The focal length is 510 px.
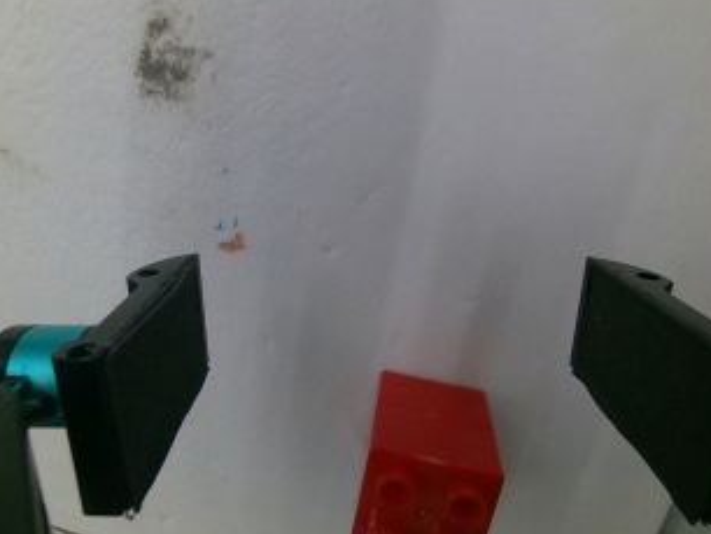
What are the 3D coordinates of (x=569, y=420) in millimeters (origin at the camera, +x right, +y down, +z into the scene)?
(63, 45, 150)

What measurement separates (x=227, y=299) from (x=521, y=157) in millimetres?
94

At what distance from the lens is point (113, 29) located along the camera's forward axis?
13.7 cm

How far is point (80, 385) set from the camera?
6.5 cm

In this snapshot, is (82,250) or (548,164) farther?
(82,250)

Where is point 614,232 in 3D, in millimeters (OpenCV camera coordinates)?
(68, -9, 134)

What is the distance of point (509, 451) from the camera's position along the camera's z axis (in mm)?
156

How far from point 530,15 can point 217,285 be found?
112 mm

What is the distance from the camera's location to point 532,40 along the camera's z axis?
0.12m

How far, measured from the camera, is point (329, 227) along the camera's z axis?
144mm

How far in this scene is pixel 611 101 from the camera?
0.12m

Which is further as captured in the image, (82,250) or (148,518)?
(148,518)

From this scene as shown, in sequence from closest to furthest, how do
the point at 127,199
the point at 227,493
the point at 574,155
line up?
the point at 574,155
the point at 127,199
the point at 227,493

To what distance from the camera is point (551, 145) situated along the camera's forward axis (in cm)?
13.0

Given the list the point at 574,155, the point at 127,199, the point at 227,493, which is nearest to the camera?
the point at 574,155

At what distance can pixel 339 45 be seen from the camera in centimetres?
13.0

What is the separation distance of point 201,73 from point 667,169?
0.12 metres

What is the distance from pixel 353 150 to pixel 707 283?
9.9 cm

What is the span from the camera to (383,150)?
13.6 centimetres

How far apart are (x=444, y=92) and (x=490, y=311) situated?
0.06 metres

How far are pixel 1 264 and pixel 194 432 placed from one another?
8.5 cm

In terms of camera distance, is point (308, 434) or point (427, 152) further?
point (308, 434)

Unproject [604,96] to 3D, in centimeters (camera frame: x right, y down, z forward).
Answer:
(6.1, -4.2, 12.5)
